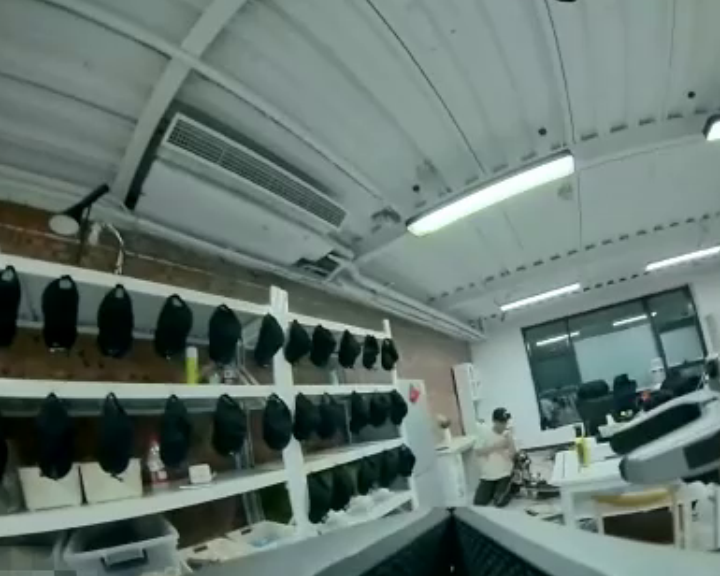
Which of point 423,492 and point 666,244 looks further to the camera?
point 666,244

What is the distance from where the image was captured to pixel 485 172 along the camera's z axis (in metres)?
2.04

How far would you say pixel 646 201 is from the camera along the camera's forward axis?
6.532ft

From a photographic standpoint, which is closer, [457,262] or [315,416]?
[315,416]

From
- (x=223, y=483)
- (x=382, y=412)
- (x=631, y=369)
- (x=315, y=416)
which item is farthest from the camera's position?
(x=631, y=369)

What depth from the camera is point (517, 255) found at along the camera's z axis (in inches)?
121.71

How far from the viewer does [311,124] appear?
1705 millimetres

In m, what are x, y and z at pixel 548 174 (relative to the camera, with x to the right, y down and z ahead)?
(1.086, -0.767, 1.506)

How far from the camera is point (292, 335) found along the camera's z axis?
155.7cm

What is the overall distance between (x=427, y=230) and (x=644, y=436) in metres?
1.98

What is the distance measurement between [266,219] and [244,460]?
1.52 metres

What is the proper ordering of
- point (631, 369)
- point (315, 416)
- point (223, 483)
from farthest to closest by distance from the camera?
point (631, 369) → point (315, 416) → point (223, 483)

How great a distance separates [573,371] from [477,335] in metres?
1.73

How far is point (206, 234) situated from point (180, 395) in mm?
1250

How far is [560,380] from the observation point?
3637 mm

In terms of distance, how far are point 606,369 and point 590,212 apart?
2.75 meters

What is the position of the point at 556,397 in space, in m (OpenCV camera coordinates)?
(3.144, 1.662, 3.590)

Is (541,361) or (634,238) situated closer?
(634,238)

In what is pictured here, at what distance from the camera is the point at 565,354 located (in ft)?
12.15

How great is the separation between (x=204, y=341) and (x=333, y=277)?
1195 millimetres

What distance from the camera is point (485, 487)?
7.164 ft

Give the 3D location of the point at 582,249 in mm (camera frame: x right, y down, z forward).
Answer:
(2674, -647, 2900)

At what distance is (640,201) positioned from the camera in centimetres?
201.4
